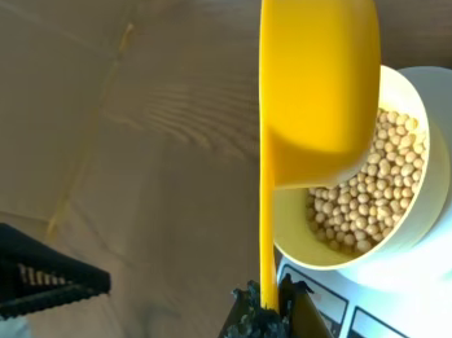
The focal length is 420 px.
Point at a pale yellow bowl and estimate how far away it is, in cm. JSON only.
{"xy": [303, 247], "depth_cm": 24.9}
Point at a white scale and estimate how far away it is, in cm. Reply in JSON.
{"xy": [409, 304], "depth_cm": 23.8}
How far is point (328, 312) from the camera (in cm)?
28.2
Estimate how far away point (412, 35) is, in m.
0.324
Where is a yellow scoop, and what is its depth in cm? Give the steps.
Position in the image: (320, 25)
Edge pixels: (260, 139), (371, 139)
Apparent size = 371 − 260 = 111 px
Real size ≈ 2.9 cm
Distance = focal length × real size ÷ apparent size = 420 × 2.9 ÷ 111 = 11.0 cm
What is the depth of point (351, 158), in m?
0.106
